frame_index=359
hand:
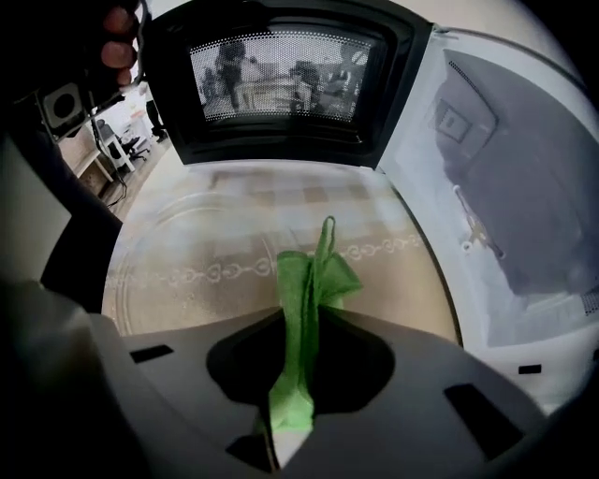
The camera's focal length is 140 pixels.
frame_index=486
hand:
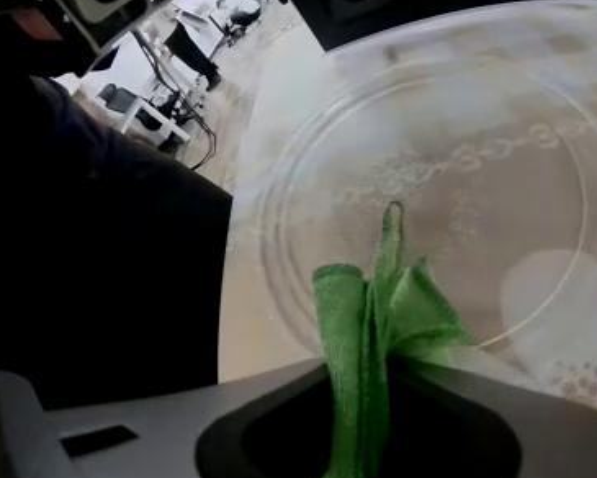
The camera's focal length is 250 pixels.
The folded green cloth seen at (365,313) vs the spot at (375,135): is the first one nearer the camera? yes
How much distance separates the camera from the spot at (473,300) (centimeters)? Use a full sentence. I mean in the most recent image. The range from the camera to the spot at (473,300) is 9.6 centimeters.
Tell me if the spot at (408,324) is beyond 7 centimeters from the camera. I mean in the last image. yes
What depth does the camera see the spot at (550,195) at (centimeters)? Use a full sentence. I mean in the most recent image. Seen from the camera, the spot at (550,195) lies at a depth of 8.4 centimeters.
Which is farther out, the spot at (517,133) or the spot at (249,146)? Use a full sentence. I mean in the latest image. When the spot at (517,133) and the spot at (249,146) are compared by camera distance, the farther is the spot at (249,146).
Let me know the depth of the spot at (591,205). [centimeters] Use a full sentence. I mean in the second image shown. Along the camera's viewing axis, the spot at (591,205) is 6.8 centimeters out.
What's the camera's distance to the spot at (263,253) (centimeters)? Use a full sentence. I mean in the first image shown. In camera coordinates, the spot at (263,253) has a depth of 14.5 centimeters.
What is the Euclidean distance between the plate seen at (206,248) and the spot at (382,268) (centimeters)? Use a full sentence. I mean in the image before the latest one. The plate seen at (206,248) and the spot at (382,268) are 20.1 centimeters apart.
